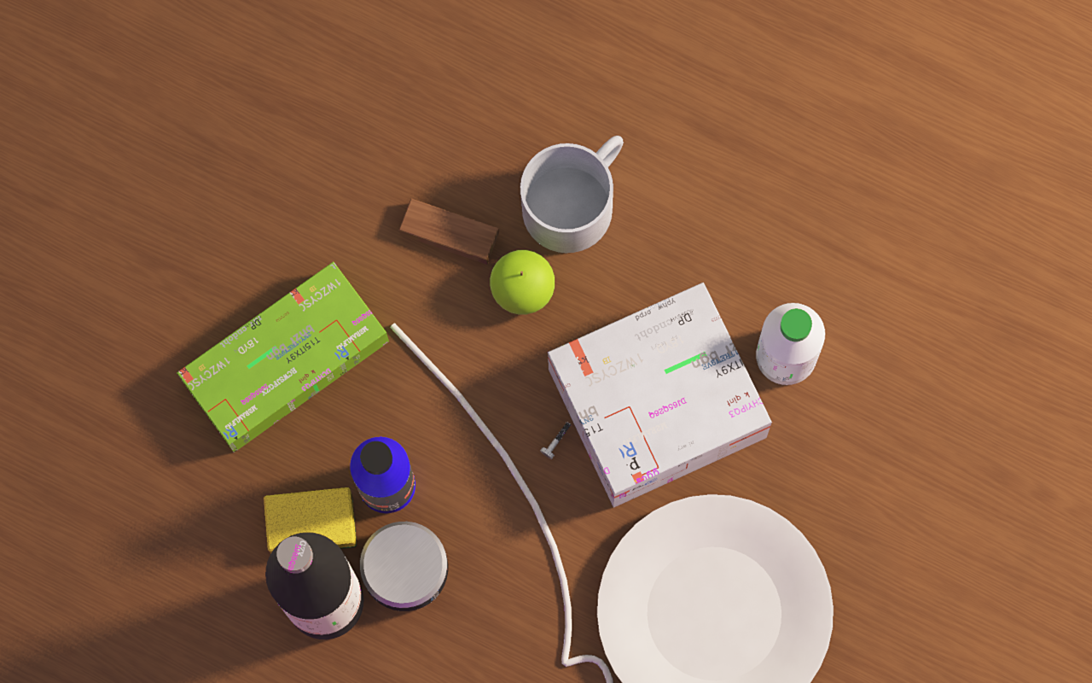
The 3D distance between the plate near <715, 597> and the bolt near <554, 441> comes to 0.2 meters.
The range from the camera to the mug near <569, 195> is 2.8 meters.
In this image, the depth of the bolt near <554, 441> is roughly 2.7 meters.
The image puts the plate near <715, 597> at a depth of 2.7 meters.
The distance from the camera to the box near <659, 394> is 2.6 meters.
The estimated depth of the spot at <643, 318> from the camera is 2.7 meters.
Along the camera's viewing axis, the spot at <641, 94> is 2.8 meters out.
